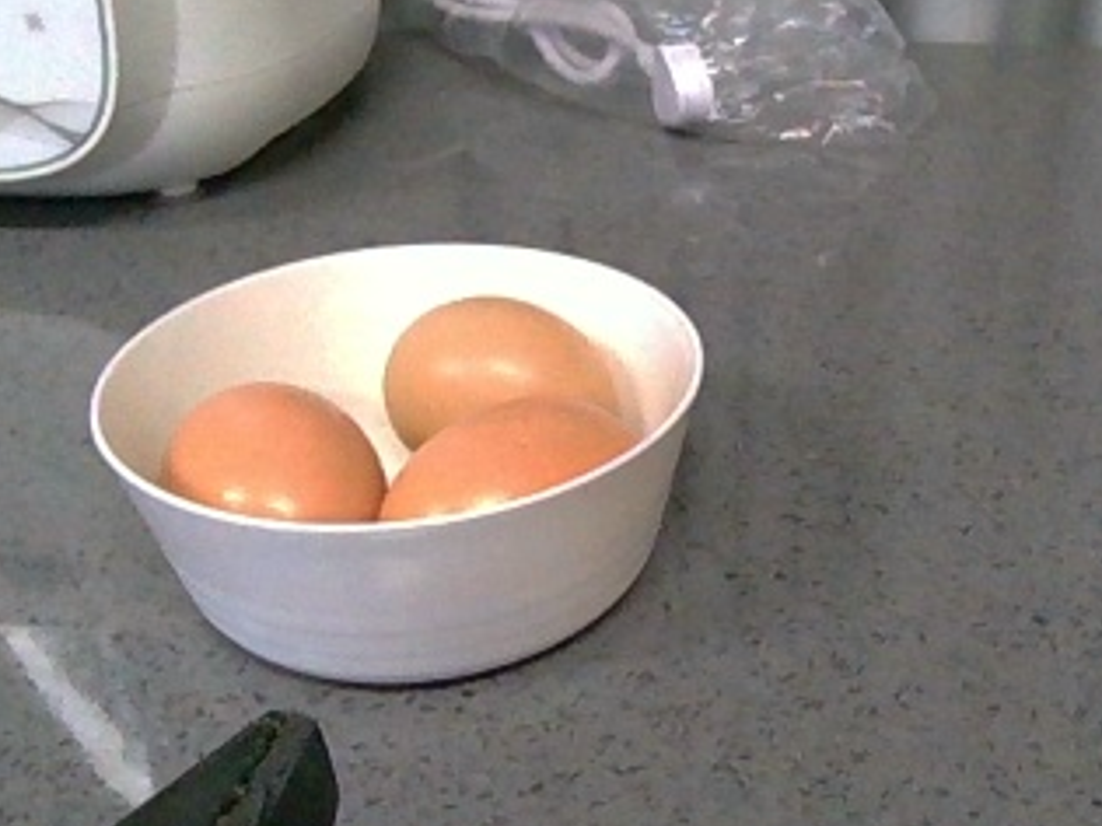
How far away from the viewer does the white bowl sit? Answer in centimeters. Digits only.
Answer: 24.3
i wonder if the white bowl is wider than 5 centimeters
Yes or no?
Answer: Yes.
